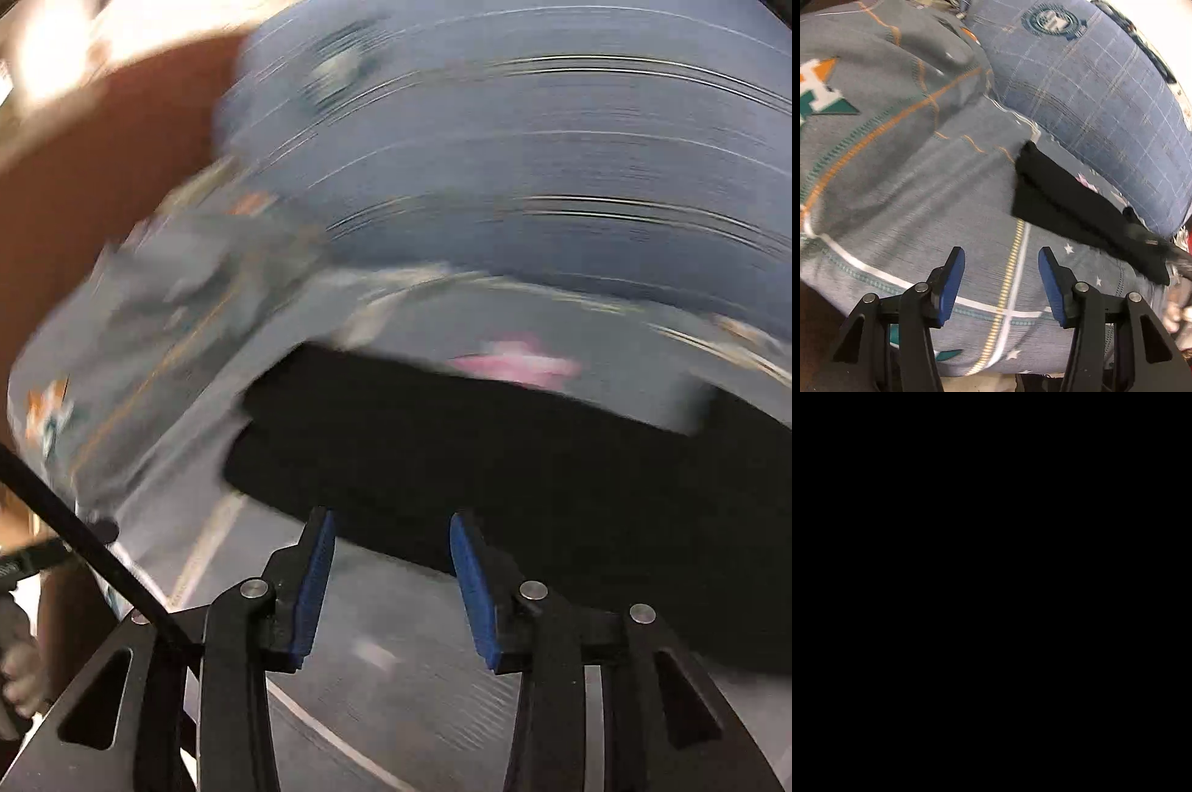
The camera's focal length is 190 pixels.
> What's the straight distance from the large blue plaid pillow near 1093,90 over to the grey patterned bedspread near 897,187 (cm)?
approx. 50.9 centimetres
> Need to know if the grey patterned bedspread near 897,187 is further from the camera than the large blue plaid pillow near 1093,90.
no
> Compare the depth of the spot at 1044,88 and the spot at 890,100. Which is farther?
the spot at 1044,88
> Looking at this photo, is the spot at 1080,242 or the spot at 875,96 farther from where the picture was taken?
the spot at 1080,242
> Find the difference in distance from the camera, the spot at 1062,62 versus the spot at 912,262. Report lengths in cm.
approx. 22.5 centimetres
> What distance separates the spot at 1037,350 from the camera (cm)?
approx. 14.9 centimetres
